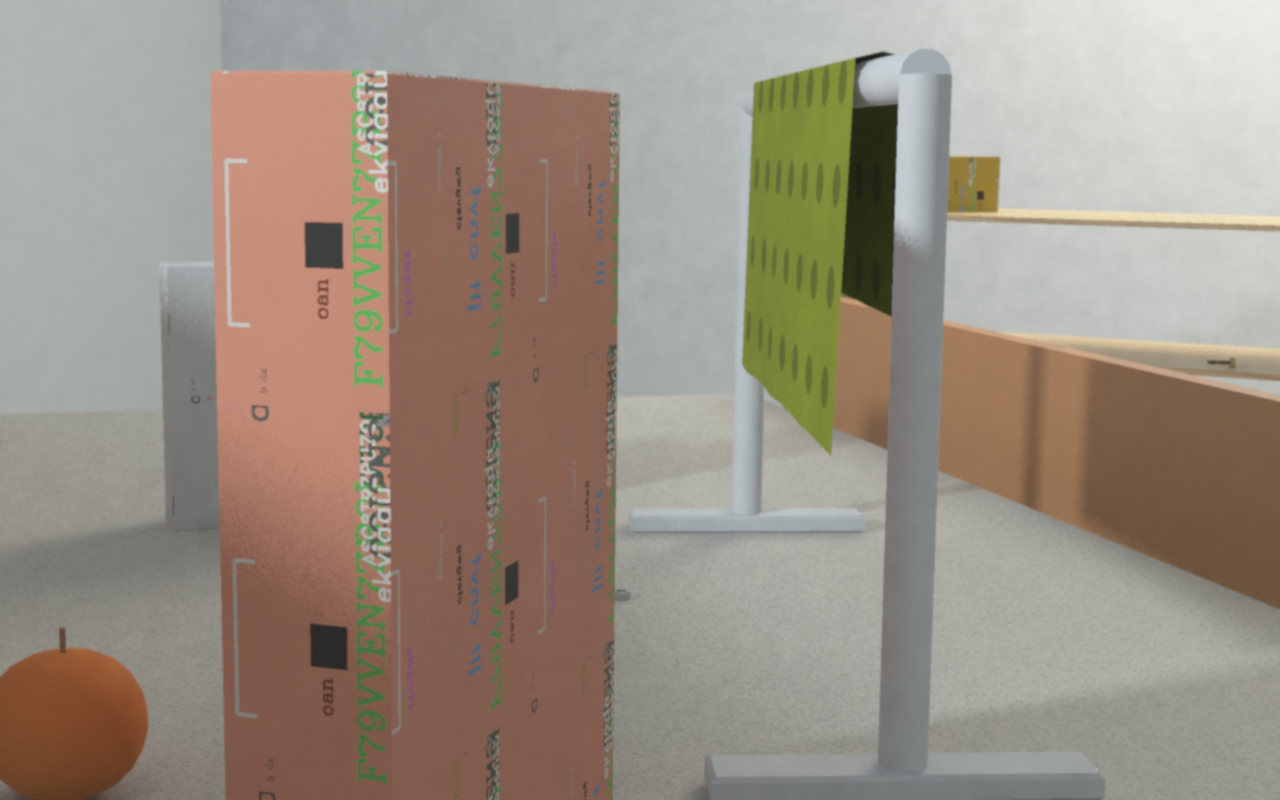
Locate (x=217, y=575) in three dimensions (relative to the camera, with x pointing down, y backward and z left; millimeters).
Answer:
(106, -1098, 256)

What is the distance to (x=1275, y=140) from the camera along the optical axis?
362.5 cm

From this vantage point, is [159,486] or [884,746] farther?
[159,486]

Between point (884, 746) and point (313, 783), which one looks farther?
point (884, 746)

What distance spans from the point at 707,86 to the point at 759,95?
3160 mm

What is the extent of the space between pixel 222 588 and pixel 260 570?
0.047 ft

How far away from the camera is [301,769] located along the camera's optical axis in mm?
530

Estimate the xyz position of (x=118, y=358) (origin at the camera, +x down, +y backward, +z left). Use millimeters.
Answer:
(-106, -4630, 1333)

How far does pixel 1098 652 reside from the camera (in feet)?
3.130

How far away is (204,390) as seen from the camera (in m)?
1.213

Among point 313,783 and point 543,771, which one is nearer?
point 313,783

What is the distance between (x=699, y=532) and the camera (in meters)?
1.233

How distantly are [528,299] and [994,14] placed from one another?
11.321ft

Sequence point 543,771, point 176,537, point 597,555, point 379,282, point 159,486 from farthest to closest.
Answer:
point 159,486 → point 176,537 → point 597,555 → point 543,771 → point 379,282

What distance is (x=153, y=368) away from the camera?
474.4 centimetres

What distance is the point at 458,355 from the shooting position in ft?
1.802

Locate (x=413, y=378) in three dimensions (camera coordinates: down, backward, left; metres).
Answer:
(-0.006, -0.520, 0.065)

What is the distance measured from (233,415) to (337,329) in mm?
43

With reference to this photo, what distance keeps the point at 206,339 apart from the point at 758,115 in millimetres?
401

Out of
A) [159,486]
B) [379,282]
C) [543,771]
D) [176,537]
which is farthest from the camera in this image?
[159,486]

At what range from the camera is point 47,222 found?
4.387m

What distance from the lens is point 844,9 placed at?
4.024 metres

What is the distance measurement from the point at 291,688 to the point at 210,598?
0.537m
